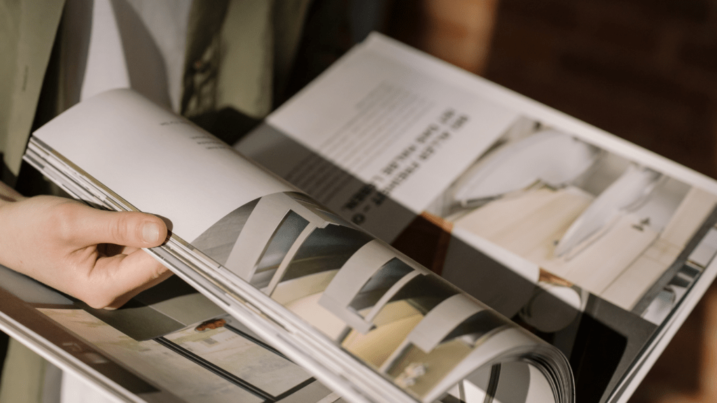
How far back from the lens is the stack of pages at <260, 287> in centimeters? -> 30.7
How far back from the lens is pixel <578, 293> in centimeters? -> 39.4
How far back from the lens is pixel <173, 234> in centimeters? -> 32.1
